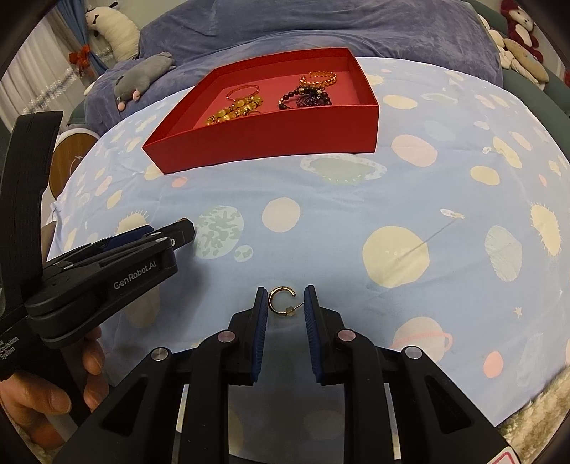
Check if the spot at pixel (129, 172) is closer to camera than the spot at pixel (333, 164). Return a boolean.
False
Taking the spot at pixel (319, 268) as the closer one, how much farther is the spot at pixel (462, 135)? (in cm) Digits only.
3
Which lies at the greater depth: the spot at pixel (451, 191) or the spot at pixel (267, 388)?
spot at pixel (451, 191)
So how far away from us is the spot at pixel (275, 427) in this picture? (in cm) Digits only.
9
